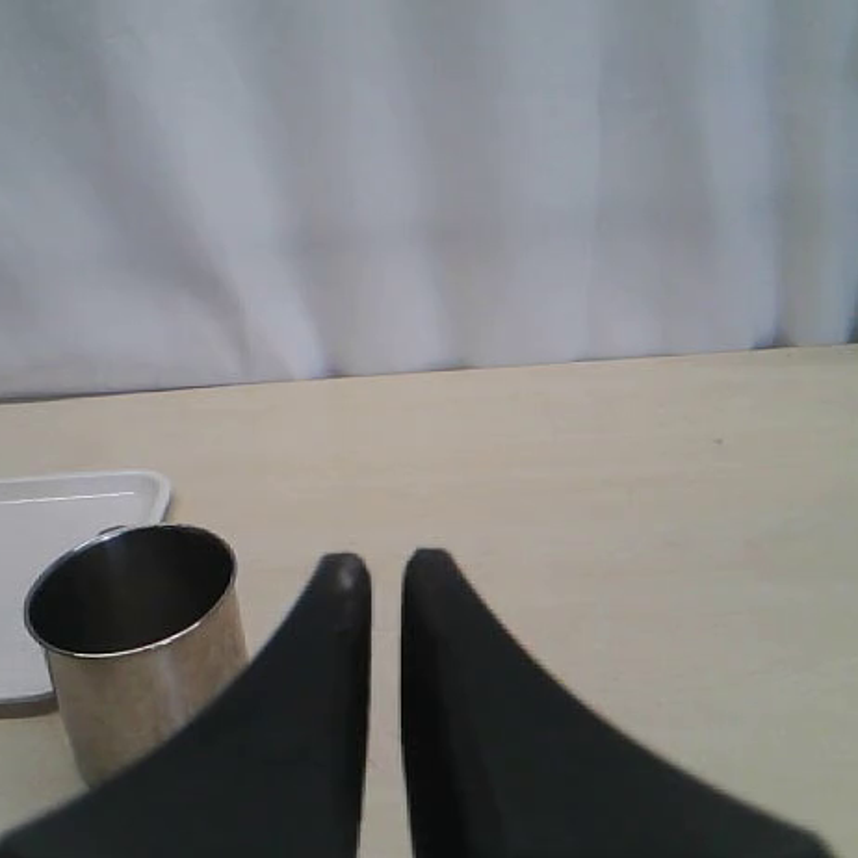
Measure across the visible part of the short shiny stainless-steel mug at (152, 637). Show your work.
Real span: about 7.3 cm
Endpoints: (50, 675), (237, 607)
Span in the image = sqrt((237 - 50)^2 + (675 - 607)^2) = 199 px
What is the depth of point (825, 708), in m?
0.377
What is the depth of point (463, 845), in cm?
6.3
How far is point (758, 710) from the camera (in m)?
0.379
